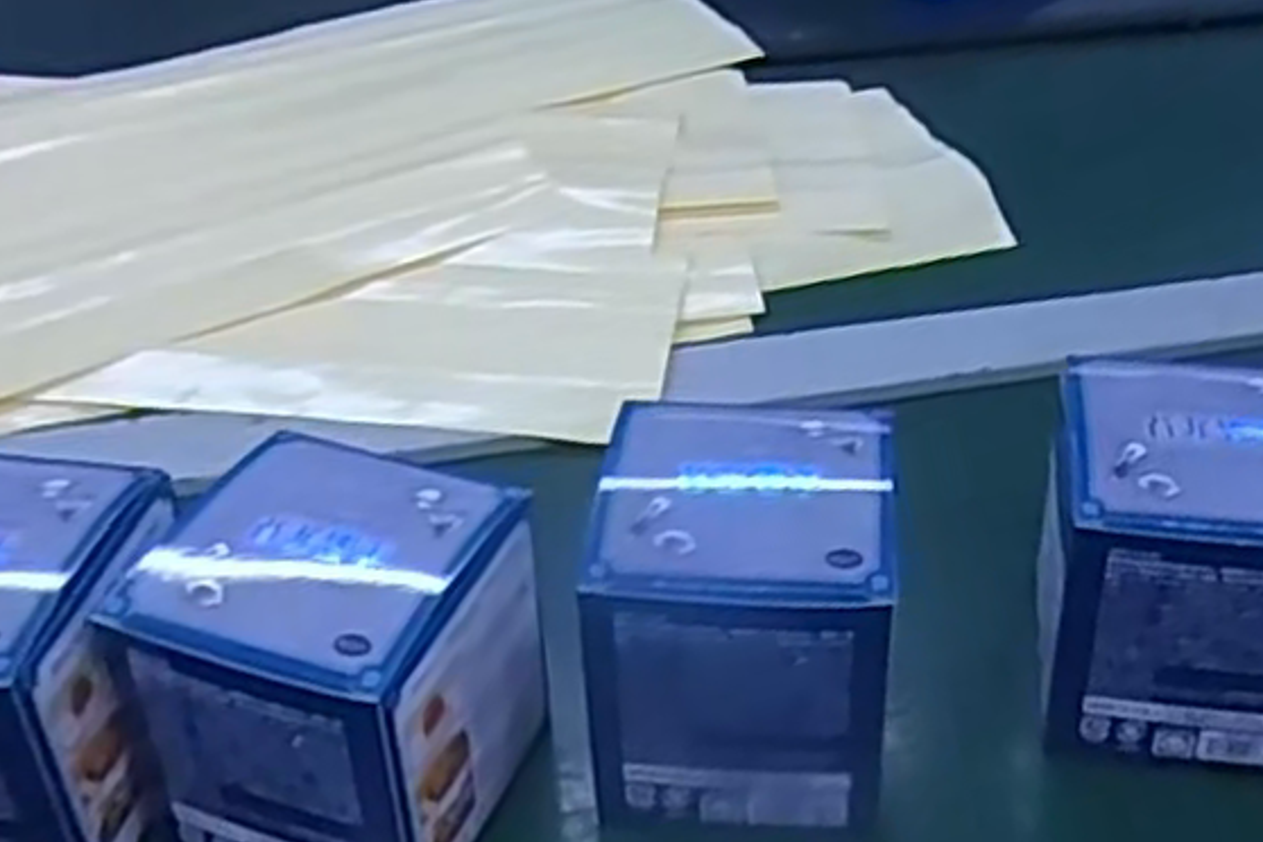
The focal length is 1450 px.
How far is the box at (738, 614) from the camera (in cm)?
41.5
